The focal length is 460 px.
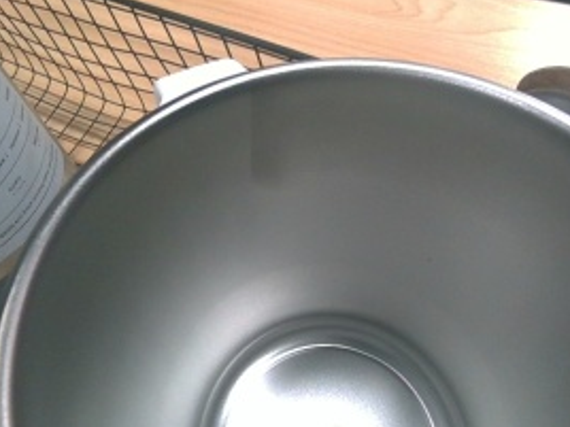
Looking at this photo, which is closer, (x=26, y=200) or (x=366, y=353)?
(x=366, y=353)

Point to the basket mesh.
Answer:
(107,56)

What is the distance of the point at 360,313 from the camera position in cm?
12.0

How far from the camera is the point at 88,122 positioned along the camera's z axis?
247mm

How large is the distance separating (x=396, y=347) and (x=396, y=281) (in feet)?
0.071

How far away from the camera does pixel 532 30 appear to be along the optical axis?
10.06 inches

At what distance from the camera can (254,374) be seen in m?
0.121

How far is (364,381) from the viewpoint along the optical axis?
118mm

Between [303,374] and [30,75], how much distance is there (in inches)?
9.71

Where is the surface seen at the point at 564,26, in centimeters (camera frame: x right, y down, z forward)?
(15.6, -10.5, 25.4)

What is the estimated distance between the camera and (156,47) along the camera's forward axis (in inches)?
10.71

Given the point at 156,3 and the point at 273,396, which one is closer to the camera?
the point at 273,396

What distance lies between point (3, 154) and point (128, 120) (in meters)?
0.096

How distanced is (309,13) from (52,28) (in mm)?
163

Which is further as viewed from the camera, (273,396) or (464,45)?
(464,45)

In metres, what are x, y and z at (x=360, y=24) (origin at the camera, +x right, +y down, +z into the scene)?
(0.045, -0.112, 0.271)

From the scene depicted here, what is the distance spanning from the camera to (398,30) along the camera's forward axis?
26.5 cm

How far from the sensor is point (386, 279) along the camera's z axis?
109mm
